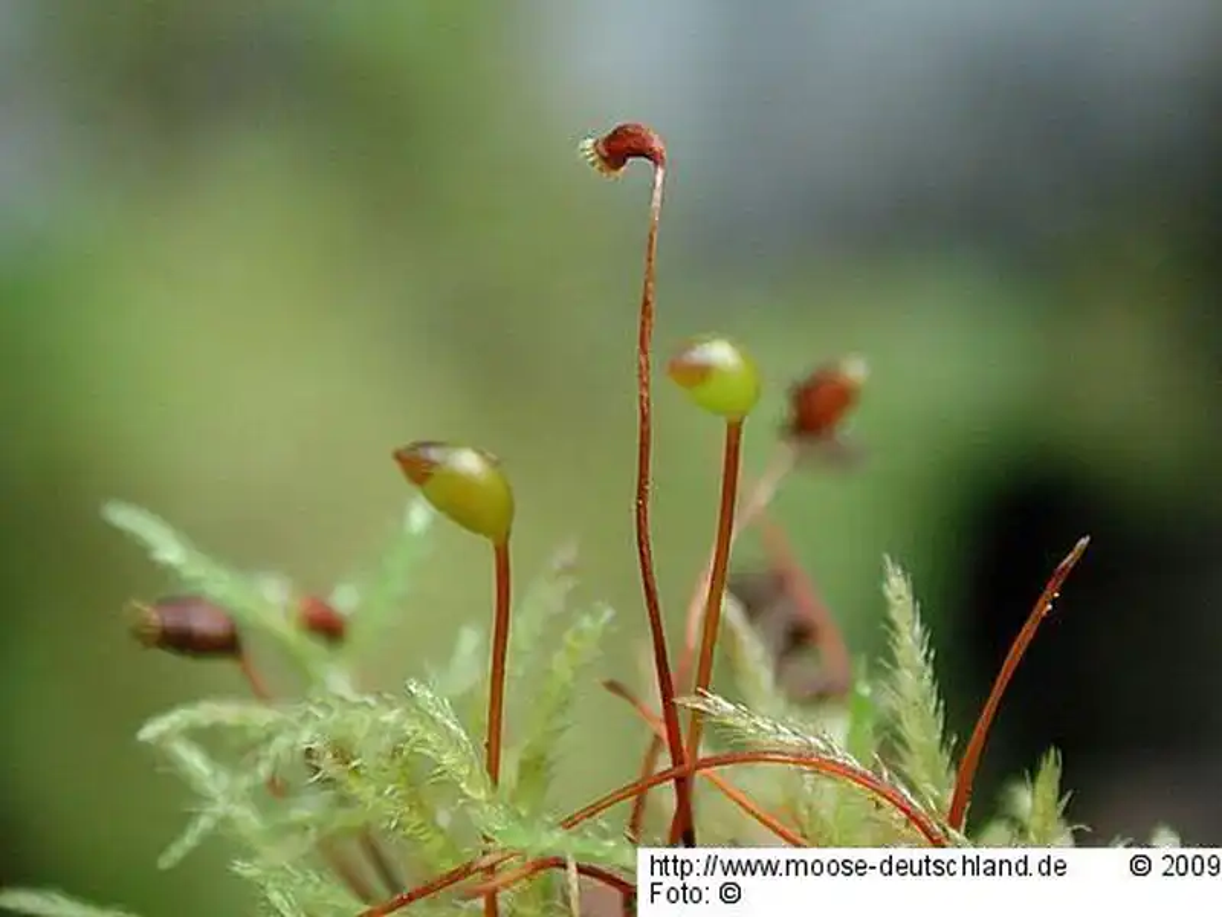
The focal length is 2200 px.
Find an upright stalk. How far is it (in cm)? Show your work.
Location: (613, 161)
Edge pixels: (625, 124), (686, 845)
Size in pixels = √((686 - 625)² + (845 - 124)²) = 724 px
Physical size ≈ 1.2 cm
Depth = focal length × physical size / size in pixels = 2200 × 1.2 / 724 = 3.6 cm
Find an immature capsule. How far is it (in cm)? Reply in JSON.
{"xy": [462, 486], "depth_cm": 3.6}
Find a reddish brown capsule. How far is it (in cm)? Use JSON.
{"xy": [187, 628], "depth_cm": 4.2}
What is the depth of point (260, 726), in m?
0.040
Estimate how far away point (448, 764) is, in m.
0.035
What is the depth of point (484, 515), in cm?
3.6
